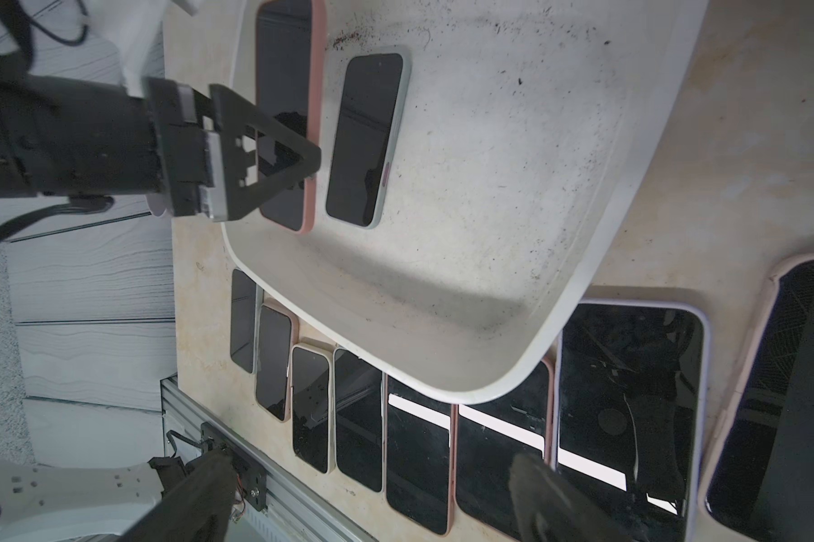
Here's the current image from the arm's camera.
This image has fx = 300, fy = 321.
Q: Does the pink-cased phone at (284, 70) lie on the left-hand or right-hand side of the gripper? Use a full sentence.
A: The pink-cased phone at (284, 70) is positioned to the gripper's left.
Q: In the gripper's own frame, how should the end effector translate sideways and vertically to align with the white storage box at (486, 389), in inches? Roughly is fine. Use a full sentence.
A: In gripper coordinates, pointing the fingers straight at the white storage box at (486, 389) calls for a shift of 3in to the right and 2in down.
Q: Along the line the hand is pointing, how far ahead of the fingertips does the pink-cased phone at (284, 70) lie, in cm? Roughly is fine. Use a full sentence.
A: The approach-axis offset between the TCP and the pink-cased phone at (284, 70) is 20cm.
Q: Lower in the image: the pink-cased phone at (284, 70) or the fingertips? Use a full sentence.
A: The fingertips are lower in the image.
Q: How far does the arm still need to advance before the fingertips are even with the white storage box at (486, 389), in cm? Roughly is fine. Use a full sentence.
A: The axial distance from the jaws to the white storage box at (486, 389) is 8cm.
